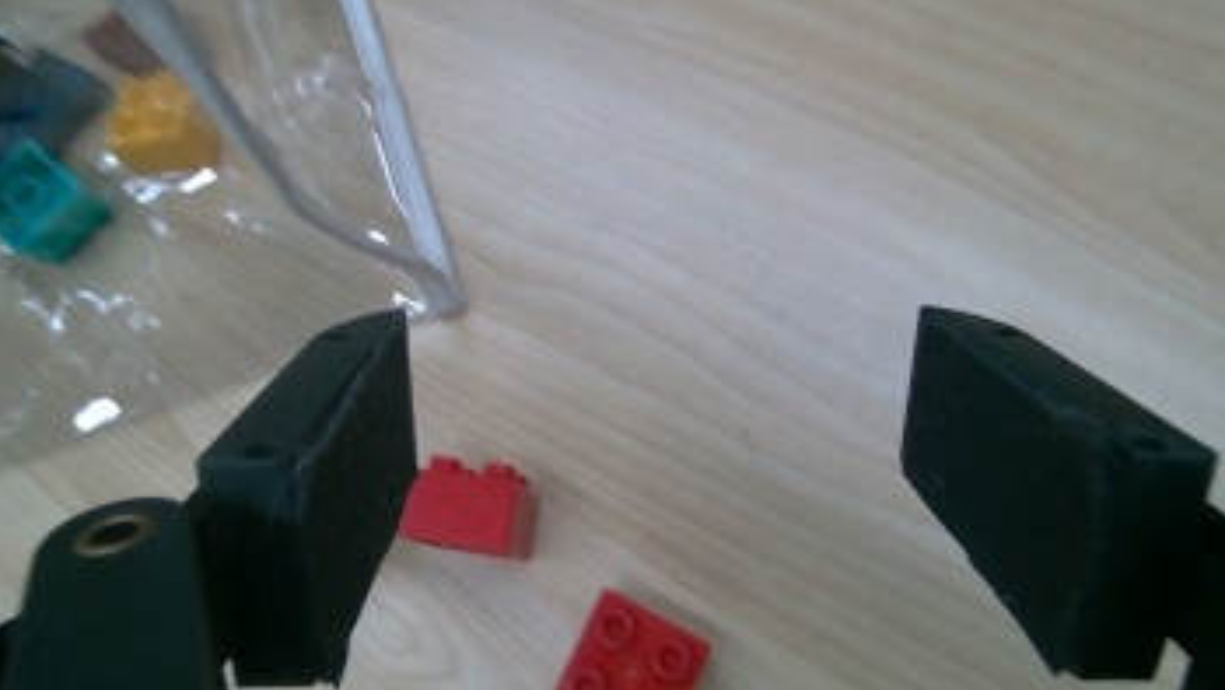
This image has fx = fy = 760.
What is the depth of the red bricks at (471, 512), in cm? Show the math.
True size ≈ 2.2 cm
Opposite edges: (464, 552), (480, 466)
Apparent size = √((480 − 464)² + (552 − 466)²) = 87 px
Distance = focal length × true size / apparent size = 760 × 2.2 / 87 = 19.2 cm
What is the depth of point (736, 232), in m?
0.257
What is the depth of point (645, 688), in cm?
19.1
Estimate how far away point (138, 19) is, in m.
0.128
